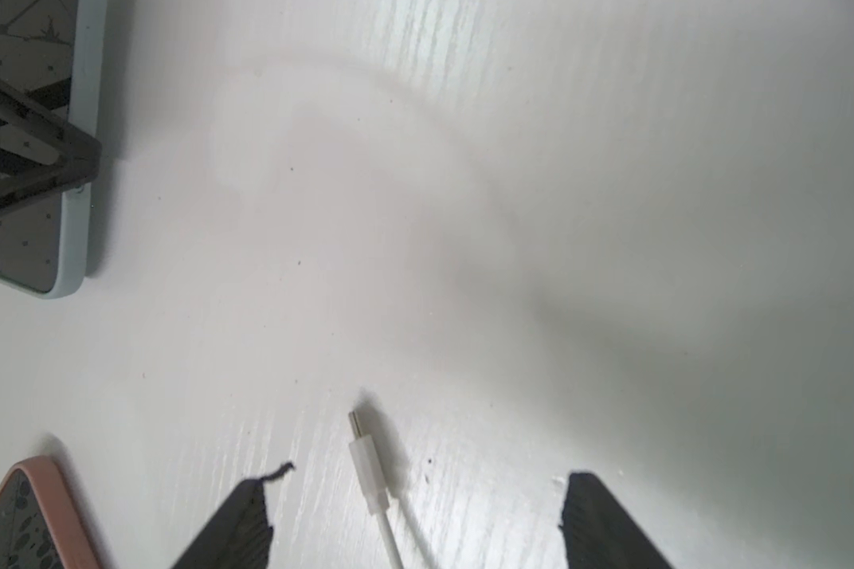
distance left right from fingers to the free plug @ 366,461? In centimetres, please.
Left 1.4 centimetres.

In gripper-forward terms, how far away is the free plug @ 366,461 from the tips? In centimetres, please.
4.4 centimetres.

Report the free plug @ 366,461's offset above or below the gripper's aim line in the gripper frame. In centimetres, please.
Down 4.0 centimetres.

